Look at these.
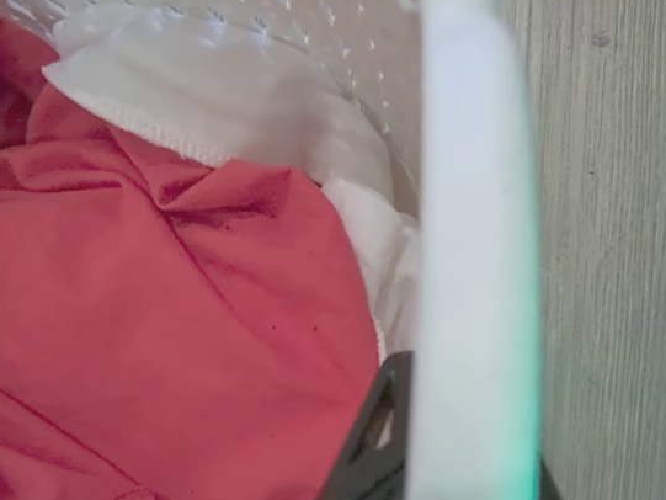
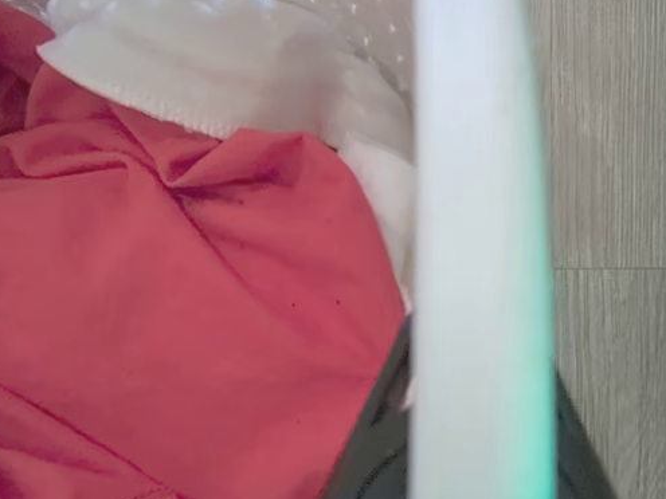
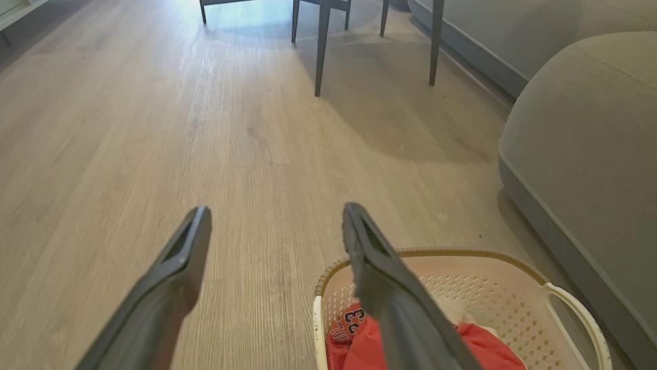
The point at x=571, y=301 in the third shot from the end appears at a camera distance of 20 cm.
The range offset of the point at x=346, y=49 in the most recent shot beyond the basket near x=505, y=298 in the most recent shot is 83 cm.
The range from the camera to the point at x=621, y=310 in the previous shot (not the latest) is 30 cm.
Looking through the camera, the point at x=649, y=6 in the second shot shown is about 29 cm away.
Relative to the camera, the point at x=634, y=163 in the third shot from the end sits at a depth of 19 cm.
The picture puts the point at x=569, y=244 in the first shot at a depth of 20 cm.
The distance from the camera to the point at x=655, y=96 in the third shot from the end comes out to 19 cm.
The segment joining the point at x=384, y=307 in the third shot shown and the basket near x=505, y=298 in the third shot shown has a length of 47 cm.
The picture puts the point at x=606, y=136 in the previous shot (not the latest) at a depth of 30 cm.
